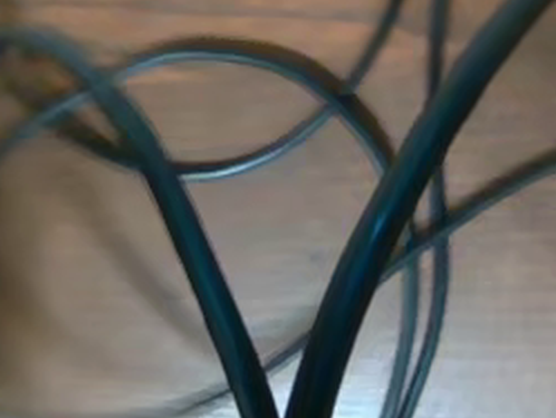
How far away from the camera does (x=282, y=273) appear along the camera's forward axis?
9.99 inches

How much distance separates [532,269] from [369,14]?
0.326 ft

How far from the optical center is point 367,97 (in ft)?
0.808

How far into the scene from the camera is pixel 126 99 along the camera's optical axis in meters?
0.270

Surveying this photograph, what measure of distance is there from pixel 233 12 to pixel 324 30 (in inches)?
1.34

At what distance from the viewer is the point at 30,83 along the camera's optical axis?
0.925 feet

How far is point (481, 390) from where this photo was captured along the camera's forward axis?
9.30 inches

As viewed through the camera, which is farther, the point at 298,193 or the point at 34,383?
the point at 34,383

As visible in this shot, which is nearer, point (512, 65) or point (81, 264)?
point (512, 65)

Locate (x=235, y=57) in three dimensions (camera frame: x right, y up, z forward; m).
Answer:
(-0.015, 0.053, 0.259)

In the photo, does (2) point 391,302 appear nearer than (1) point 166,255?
Yes

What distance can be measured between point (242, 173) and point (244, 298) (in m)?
0.044

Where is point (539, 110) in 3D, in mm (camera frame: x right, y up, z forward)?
(82, 31, 232)

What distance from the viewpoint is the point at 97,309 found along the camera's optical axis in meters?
0.273

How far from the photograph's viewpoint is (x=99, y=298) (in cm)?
27.3

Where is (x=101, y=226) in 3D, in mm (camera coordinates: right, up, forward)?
(-67, -7, 273)

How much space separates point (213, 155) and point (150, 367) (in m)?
0.082

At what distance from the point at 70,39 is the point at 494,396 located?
0.200 m

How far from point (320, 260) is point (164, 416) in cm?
8.4

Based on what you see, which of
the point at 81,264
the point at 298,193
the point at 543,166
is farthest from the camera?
the point at 81,264

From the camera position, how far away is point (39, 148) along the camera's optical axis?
11.04 inches

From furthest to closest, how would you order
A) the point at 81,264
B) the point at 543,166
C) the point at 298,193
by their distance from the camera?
1. the point at 81,264
2. the point at 298,193
3. the point at 543,166

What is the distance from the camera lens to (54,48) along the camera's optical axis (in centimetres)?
27.9
